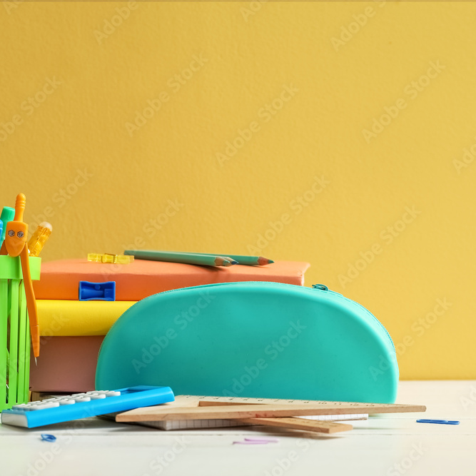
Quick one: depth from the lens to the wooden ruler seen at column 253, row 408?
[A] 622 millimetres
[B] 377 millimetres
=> A
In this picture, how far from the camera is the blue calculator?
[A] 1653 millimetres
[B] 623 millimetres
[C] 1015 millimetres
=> B
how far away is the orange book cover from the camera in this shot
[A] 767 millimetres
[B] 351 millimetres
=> A
